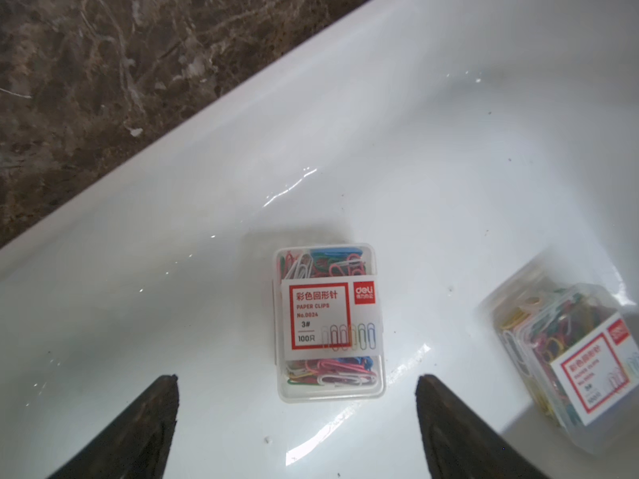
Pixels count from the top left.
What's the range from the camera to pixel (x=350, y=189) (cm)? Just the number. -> 16.0
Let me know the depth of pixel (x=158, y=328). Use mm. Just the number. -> 141
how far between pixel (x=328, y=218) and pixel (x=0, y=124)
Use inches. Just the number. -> 7.8
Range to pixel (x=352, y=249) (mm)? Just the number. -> 138
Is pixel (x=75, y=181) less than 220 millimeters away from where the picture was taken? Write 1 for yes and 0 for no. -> 1
